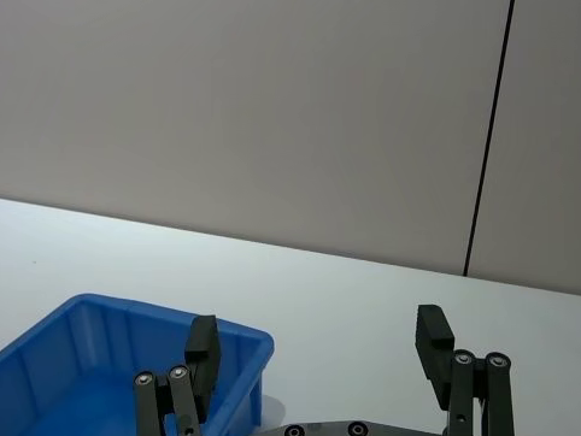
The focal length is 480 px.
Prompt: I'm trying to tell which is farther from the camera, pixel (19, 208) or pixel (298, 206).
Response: pixel (19, 208)

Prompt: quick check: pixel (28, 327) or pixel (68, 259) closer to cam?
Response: pixel (28, 327)

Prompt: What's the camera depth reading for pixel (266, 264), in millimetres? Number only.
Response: 592

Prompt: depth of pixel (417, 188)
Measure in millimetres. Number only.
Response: 549

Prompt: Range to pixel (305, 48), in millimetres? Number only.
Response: 524

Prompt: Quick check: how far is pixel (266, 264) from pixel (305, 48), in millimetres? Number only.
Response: 260

